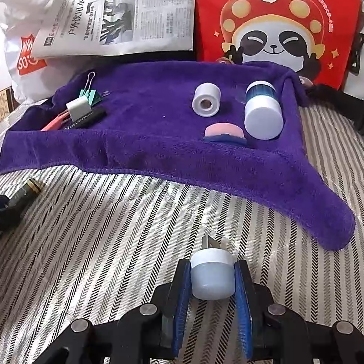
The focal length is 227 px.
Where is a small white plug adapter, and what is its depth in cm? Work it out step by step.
Location: (211, 275)
Opposite edges: (191, 266), (234, 269)
Span in the image = sqrt((234 - 191)^2 + (269 - 266)^2) = 43 px
Physical span ≈ 2.2 cm
Depth = focal length * physical span / span in the image = 227 * 2.2 / 43 = 11.6 cm
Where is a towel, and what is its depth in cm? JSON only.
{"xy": [149, 136], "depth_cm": 15.0}
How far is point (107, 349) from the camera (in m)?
0.063
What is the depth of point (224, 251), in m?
0.117
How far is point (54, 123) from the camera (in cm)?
22.4
